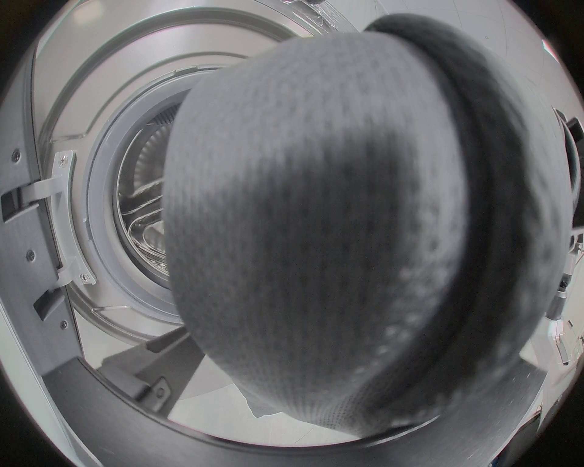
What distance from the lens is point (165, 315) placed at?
15.2cm

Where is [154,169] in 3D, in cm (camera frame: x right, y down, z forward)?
(-33.9, -15.8, 29.4)

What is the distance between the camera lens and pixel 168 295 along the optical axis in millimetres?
173

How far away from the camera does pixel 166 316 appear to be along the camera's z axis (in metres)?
0.15

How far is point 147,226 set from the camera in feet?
1.09

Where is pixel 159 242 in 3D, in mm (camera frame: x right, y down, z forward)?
(-367, 25, 357)

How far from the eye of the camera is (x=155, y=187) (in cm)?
31.0

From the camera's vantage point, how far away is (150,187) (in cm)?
30.3

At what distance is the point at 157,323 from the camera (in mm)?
147

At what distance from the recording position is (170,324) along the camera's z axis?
0.519 ft

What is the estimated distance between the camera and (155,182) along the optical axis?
30.7 cm
